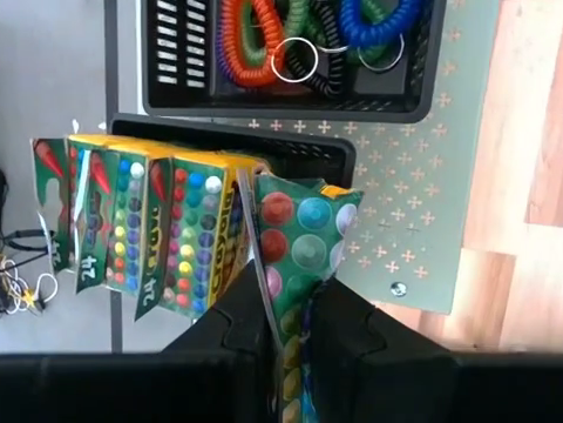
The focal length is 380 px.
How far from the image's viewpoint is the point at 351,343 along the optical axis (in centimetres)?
6.3

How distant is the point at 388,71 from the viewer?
0.213 meters

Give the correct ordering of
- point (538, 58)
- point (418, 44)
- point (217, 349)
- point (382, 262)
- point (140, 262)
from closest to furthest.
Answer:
point (217, 349), point (140, 262), point (418, 44), point (382, 262), point (538, 58)

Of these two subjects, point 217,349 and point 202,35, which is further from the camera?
point 202,35

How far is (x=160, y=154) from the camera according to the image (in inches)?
6.65

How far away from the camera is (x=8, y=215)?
1.973 metres

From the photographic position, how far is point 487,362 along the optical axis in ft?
0.121

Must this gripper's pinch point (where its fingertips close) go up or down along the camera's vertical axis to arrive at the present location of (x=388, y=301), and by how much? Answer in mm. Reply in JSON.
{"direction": "down", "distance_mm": 35}

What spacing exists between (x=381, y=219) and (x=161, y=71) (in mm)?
159

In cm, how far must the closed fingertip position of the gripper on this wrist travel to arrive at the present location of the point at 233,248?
7.8

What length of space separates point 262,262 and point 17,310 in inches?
102.79

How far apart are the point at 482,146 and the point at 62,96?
1.839 meters

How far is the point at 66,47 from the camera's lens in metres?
1.609

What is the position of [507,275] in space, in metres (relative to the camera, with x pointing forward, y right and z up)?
(0.350, 0.197, -0.056)

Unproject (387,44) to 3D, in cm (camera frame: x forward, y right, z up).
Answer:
(20.2, 5.4, 8.7)

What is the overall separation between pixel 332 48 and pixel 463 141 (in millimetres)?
85

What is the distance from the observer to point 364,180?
0.230 m

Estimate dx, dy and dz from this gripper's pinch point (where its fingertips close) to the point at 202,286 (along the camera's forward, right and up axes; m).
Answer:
(0.062, -0.037, -0.014)

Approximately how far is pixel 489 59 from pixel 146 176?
7.02 inches

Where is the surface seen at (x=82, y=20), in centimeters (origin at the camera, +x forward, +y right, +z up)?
(154.9, -85.0, 81.5)

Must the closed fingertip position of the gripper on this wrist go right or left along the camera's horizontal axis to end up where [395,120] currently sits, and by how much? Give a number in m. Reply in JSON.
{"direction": "right", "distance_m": 0.049}

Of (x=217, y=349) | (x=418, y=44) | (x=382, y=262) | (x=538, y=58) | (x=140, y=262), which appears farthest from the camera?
(x=538, y=58)

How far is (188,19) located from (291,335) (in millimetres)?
219

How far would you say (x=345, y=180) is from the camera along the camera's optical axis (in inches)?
7.21

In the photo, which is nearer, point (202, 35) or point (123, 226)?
point (123, 226)

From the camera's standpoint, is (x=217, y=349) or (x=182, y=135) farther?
(x=182, y=135)

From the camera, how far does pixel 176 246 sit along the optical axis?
0.565 ft
